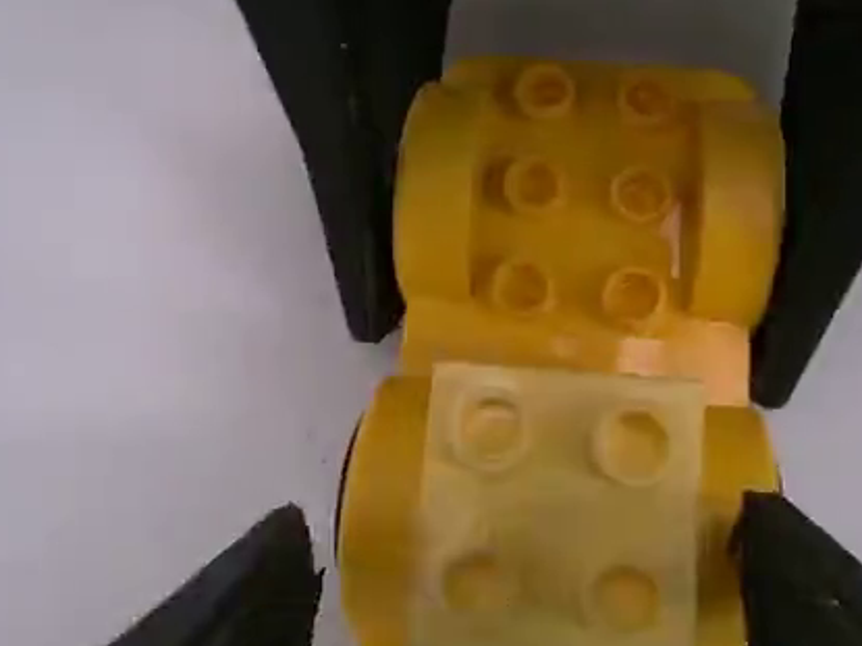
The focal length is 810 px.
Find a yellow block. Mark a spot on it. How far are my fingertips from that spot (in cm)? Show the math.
Where the fingertips would meet: at (528, 545), depth ≈ 9.5 cm
Yellow block: at (555, 559), depth ≈ 9.4 cm
Forward = object depth − fingertip depth = 9.4 − 9.5 = -0.1 cm
Right of the fingertips ≈ 0.3 cm
Down from the fingertips ≈ 0.1 cm
Total distance = √(forward² + right² + down²) = √((-0.1)² + 0.3² + 0.1²) = 0.3 cm
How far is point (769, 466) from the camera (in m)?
0.11
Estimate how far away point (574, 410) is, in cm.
9.8
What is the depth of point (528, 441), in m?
0.10
